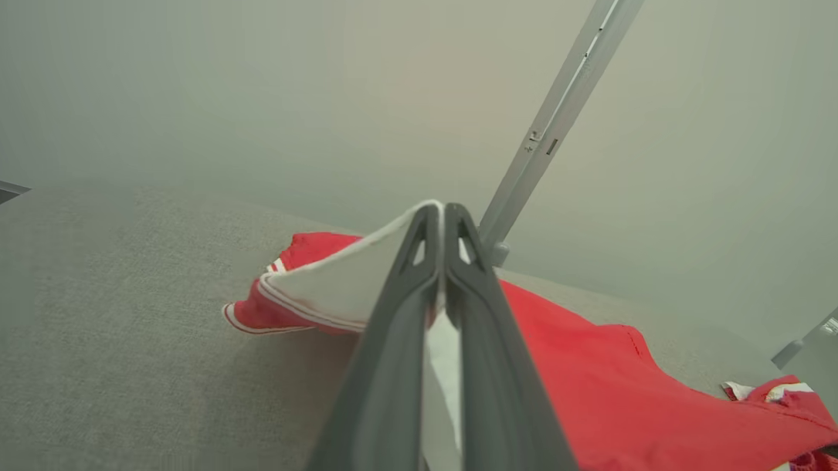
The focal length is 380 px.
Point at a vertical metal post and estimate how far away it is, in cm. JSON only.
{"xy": [610, 1], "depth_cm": 59.8}
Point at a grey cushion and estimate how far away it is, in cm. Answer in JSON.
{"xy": [106, 387], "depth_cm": 23.0}
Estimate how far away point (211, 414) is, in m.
0.239
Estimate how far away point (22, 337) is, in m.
0.235
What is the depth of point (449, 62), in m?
0.630
